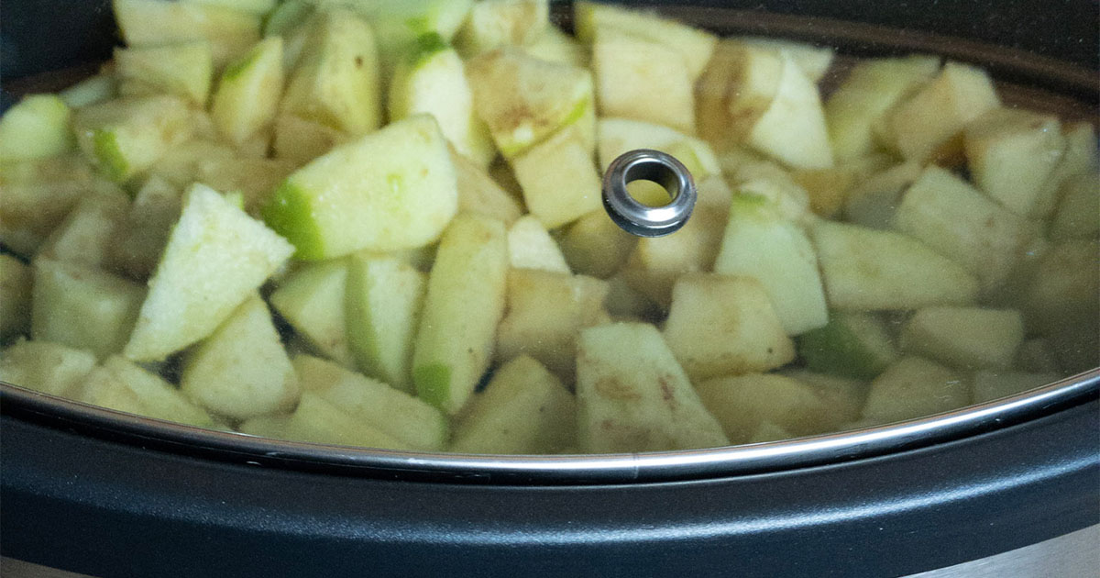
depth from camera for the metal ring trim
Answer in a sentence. It's roughly 19.5 cm from the lens.
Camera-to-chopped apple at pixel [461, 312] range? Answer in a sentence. I'd estimate 18.4 cm.
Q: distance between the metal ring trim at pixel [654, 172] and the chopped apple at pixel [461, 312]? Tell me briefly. Somewhere around 4.9 cm.
